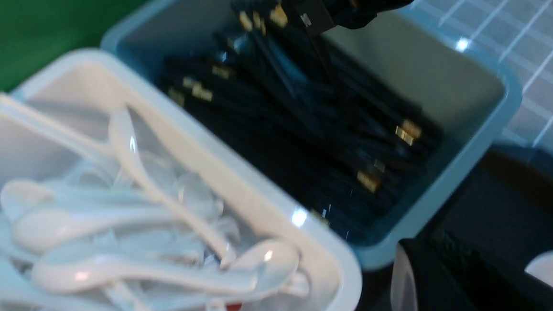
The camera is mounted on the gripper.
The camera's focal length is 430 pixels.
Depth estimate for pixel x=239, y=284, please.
It's about 306 mm away.
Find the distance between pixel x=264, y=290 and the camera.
Roughly 295 mm.
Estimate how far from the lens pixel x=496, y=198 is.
Estimated at 422 mm.
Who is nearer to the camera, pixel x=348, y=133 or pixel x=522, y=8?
I'd say pixel x=348, y=133.
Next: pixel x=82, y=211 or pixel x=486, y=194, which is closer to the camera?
Pixel x=82, y=211 sits closer.
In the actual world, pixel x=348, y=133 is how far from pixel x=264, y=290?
Around 185 mm.
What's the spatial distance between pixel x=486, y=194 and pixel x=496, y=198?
I'd say 10 mm.
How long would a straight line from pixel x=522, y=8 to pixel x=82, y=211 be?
approx 550 mm
